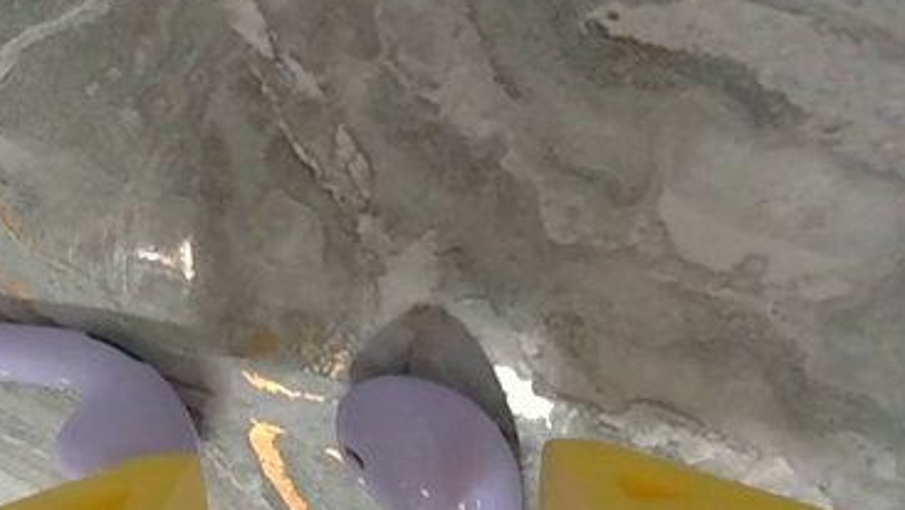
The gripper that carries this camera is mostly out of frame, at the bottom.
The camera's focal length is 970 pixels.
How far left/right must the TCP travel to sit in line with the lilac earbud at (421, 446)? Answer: Right 0.2 inches.
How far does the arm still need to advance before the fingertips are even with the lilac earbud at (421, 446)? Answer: 0.4 inches.
